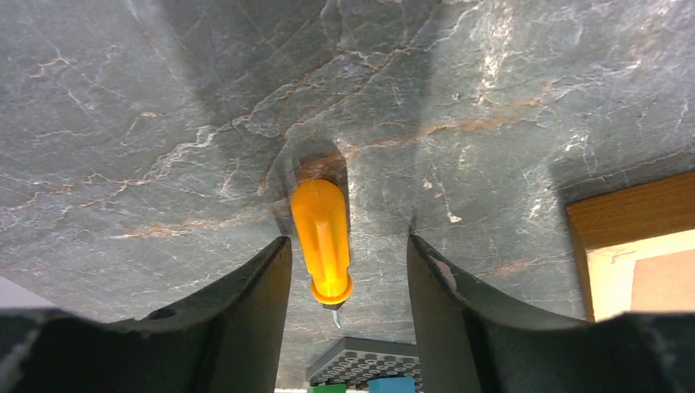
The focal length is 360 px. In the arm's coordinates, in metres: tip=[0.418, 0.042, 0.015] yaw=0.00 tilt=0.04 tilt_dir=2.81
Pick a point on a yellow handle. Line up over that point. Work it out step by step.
Yellow handle: pixel (320, 212)
Where the gripper would land: (348, 241)
Error right in the image ≈ -0.008 m
Error up in the image ≈ 0.035 m
Image right, in the arm's axes = (cos(yaw), sin(yaw)) = (cos(0.00), sin(0.00)) = (1.000, 0.000)
Image up, in the arm's axes = (-sin(yaw), cos(yaw)) = (0.000, 1.000)
Move = error right · image right + error up · image up = -0.008 · (1.000, 0.000) + 0.035 · (0.000, 1.000) = (-0.008, 0.035) m
New position = tip + move = (0.418, 0.042) + (-0.008, 0.035) = (0.410, 0.077) m
Length of the move = √((-0.008)² + 0.035²) = 0.036 m
Lined up before moving (within 0.02 m)? 0.036 ≥ 0.02, so no
